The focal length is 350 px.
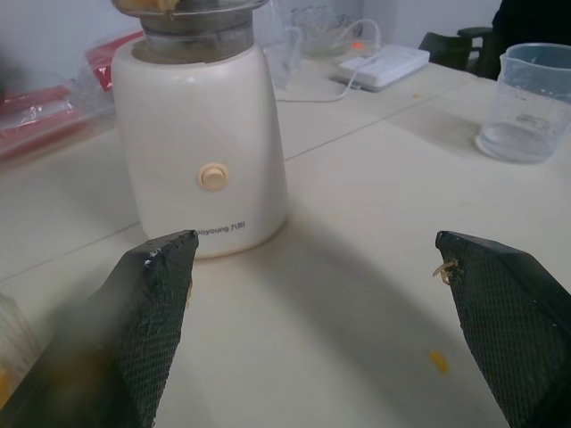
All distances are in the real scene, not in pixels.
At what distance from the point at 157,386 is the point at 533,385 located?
0.234ft

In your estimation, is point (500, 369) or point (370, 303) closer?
point (500, 369)

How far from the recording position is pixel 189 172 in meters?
0.24

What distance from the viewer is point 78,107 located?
453 millimetres

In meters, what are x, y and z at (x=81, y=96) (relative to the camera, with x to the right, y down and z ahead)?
(-0.277, -0.164, 0.468)

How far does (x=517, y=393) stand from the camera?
6.6cm

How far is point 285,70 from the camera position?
1.901 feet

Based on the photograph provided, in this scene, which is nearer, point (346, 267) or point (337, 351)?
point (337, 351)

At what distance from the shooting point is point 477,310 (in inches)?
3.17

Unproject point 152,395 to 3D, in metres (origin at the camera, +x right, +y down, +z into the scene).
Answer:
(-0.026, 0.035, 0.067)

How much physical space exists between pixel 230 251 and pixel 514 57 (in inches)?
14.75

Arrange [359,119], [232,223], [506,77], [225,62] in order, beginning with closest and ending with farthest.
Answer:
[225,62] → [232,223] → [506,77] → [359,119]

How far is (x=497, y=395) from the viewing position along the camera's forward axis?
0.239 ft

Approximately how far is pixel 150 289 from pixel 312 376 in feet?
0.56

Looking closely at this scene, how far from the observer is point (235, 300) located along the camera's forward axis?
0.26 m

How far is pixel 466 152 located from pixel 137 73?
37.4cm

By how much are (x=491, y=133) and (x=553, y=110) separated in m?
0.06

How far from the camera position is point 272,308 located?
250 mm

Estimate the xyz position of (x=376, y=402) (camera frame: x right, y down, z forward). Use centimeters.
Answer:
(5.3, 10.8, 19.9)

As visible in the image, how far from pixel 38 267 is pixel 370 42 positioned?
23.84 inches

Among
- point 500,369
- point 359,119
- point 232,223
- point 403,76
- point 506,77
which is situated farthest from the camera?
point 403,76

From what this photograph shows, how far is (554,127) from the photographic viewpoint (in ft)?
1.21
